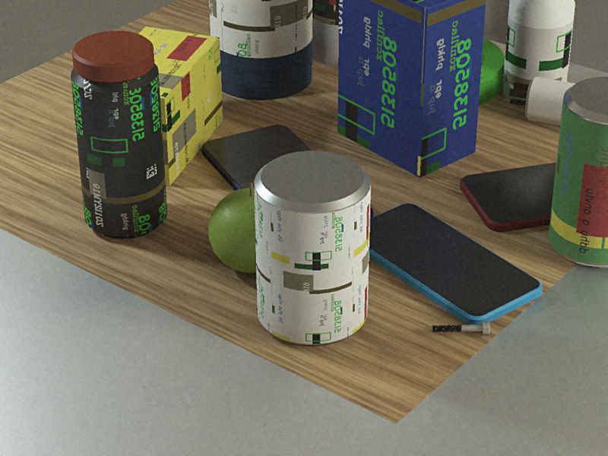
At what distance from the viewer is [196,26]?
4.522 ft

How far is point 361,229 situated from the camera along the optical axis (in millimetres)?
924

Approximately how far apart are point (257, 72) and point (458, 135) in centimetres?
19.3

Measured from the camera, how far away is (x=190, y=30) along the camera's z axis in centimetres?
137.1

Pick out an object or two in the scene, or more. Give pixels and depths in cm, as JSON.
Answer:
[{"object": "can", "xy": [312, 247], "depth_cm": 91.1}, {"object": "bolt", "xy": [463, 328], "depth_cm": 96.4}]

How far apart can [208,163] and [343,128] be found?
0.117 metres

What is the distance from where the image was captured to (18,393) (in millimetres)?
918

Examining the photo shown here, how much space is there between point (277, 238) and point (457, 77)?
10.66 inches

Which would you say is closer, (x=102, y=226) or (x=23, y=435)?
(x=23, y=435)

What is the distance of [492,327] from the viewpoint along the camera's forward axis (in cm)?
97.5

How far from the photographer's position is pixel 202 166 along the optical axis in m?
1.156

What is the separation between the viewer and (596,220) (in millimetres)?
1009

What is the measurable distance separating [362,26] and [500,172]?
0.155 metres

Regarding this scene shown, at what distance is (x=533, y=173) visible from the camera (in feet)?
3.705

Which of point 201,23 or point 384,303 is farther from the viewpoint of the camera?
point 201,23

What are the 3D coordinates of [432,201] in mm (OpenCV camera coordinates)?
(97, -20, 1110)

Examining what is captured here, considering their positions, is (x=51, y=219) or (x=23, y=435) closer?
(x=23, y=435)

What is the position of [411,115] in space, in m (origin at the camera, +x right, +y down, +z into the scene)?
(0.082, -0.087, 1.120)
